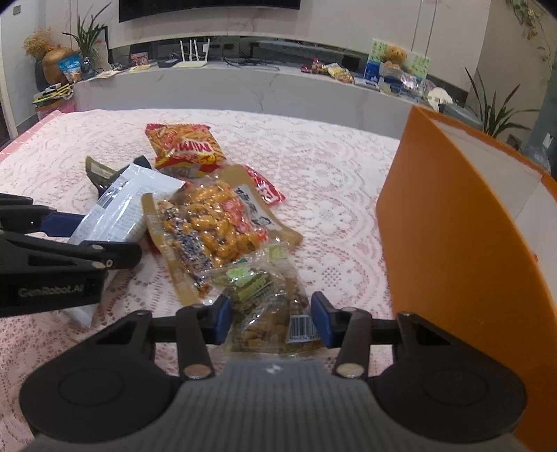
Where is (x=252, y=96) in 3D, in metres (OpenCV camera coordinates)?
(-0.128, -0.764, 1.287)

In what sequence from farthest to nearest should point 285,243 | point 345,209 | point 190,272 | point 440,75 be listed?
point 440,75 > point 345,209 > point 285,243 > point 190,272

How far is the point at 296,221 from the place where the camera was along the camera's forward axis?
233 millimetres

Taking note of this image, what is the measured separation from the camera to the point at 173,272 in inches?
6.61

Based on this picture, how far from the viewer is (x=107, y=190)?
7.28 inches

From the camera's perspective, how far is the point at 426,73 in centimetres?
116.6

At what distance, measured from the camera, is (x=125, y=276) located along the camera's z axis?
173 millimetres

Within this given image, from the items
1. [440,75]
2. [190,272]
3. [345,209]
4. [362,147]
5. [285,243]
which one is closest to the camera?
[190,272]

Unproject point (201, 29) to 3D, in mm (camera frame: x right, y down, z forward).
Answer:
(-470, -1303, 1212)

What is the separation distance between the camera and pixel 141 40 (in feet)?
4.151

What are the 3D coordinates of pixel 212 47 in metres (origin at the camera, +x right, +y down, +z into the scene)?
(-0.390, -1.156, 1.269)

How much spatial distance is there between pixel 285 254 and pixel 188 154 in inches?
6.02

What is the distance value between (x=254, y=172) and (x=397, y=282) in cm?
17.2

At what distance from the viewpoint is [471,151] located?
18.9 cm

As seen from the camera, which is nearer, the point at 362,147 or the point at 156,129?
the point at 156,129

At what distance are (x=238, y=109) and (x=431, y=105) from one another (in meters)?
1.109

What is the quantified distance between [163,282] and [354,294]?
0.140 meters

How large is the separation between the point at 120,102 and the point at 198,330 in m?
1.875

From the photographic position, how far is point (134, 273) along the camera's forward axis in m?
0.176

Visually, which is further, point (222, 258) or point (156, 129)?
point (156, 129)

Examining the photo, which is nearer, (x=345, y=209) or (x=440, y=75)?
(x=345, y=209)

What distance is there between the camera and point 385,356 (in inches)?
5.84

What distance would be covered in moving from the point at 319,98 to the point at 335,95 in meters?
0.085
